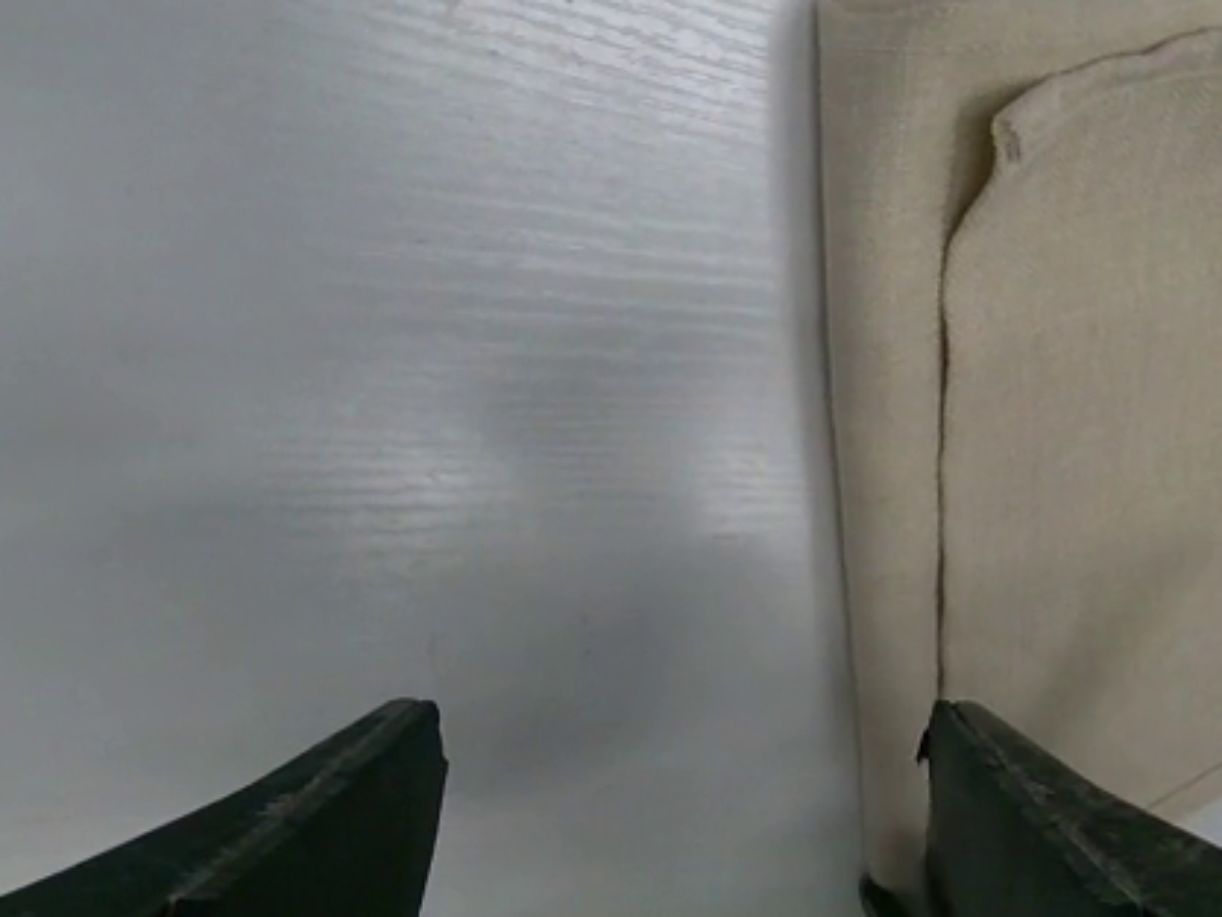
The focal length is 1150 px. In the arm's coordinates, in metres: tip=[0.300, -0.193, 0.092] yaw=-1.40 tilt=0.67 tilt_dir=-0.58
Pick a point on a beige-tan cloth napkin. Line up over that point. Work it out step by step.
Beige-tan cloth napkin: pixel (1200, 235)
Spot straight below the gripper: (489, 524)
Offset right in the picture ~ 0.172 m
Offset up in the picture ~ 0.043 m
Picture right, in the arm's axes = (cos(yaw), sin(yaw)) = (cos(-1.40), sin(-1.40)) = (0.170, -0.985)
Picture up, in the arm's axes = (-sin(yaw), cos(yaw)) = (0.985, 0.170)
Move = offset right * picture right + offset up * picture up = 0.172 * (0.170, -0.985) + 0.043 * (0.985, 0.170) = (0.072, -0.162) m
Target = tip + move = (0.300, -0.193) + (0.072, -0.162) = (0.372, -0.355) m
Distance to move = sqrt(0.072**2 + (-0.162)**2) = 0.177 m
Lined up before the move (within 0.02 m)? 0.177 >= 0.02, so no
